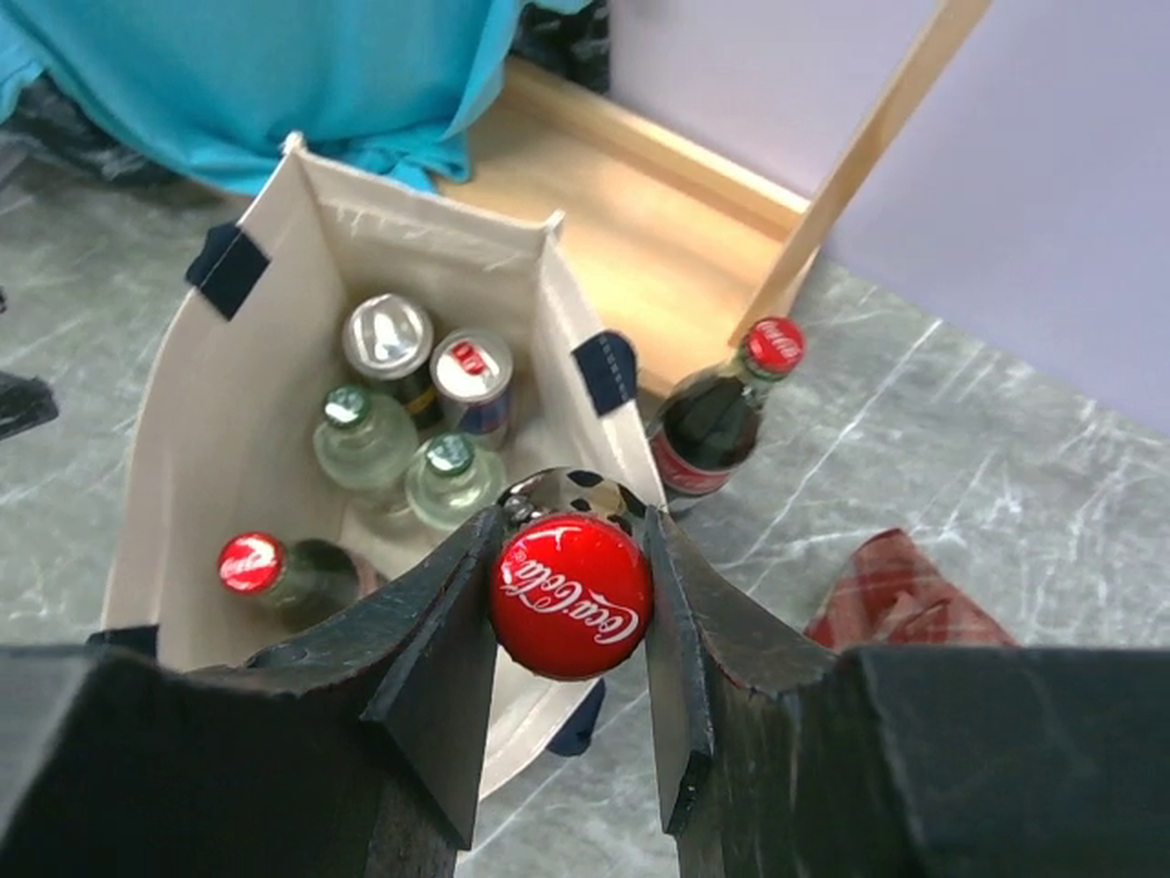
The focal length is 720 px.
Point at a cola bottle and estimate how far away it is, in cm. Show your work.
Location: (704, 430)
Edges: (688, 378), (757, 438)
Size in pixels = sqrt((757 - 688)**2 + (438 - 378)**2) = 91 px
Real size ~ 5.1 cm
Distance from the camera = focal length * real size / size in pixels = 720 * 5.1 / 91 = 40.4 cm
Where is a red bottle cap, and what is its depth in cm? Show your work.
Location: (571, 580)
Edges: (571, 514), (571, 679)
Size in pixels = 679 - 514 = 165 px
Real size ~ 2.7 cm
Distance from the camera = focal length * real size / size in pixels = 720 * 2.7 / 165 = 11.8 cm
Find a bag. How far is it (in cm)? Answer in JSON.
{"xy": [331, 236], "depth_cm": 40.7}
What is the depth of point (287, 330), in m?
0.402
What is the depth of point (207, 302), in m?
0.329
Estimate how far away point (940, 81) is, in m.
0.503
